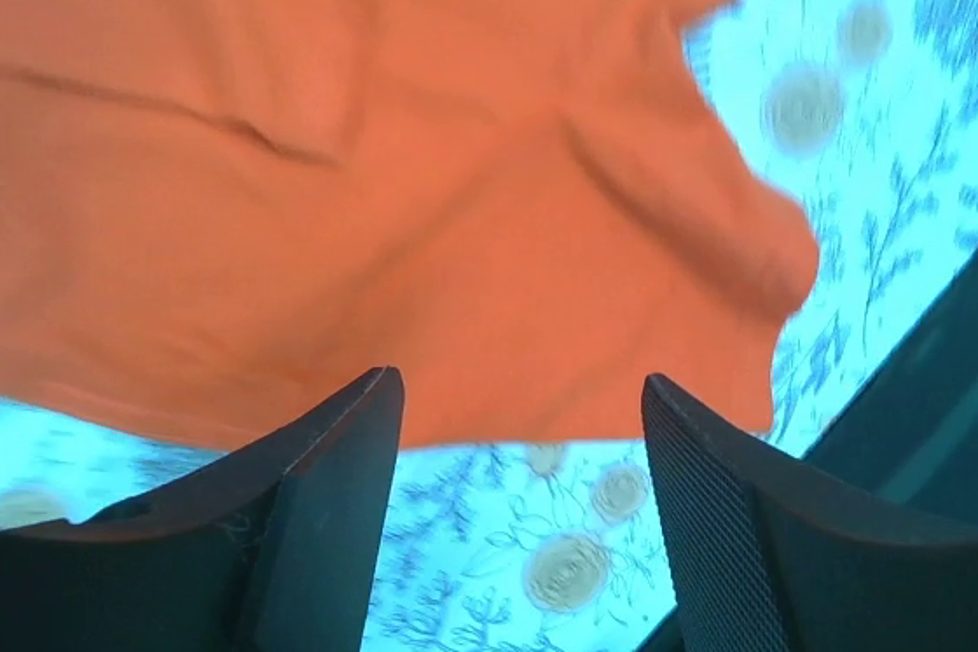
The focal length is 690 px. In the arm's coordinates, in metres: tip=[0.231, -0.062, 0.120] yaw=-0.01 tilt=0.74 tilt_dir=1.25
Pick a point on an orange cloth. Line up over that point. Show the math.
Orange cloth: pixel (316, 130)
Spot straight below the gripper: (440, 299)
Error right in the image ≈ -0.042 m
Error up in the image ≈ 0.061 m
Image right, in the arm's axes = (cos(yaw), sin(yaw)) = (cos(-0.01), sin(-0.01)) = (1.000, -0.010)
Image up, in the arm's axes = (-sin(yaw), cos(yaw)) = (0.010, 1.000)
Move = error right * image right + error up * image up = -0.042 * (1.000, -0.010) + 0.061 * (0.010, 1.000) = (-0.041, 0.061) m
Goal = tip + move = (0.231, -0.062) + (-0.041, 0.061) = (0.190, -0.001) m
Distance to move = sqrt((-0.041)^2 + 0.061^2) = 0.073 m
Lined up before moving (within 0.02 m)? 0.073 >= 0.02, so no
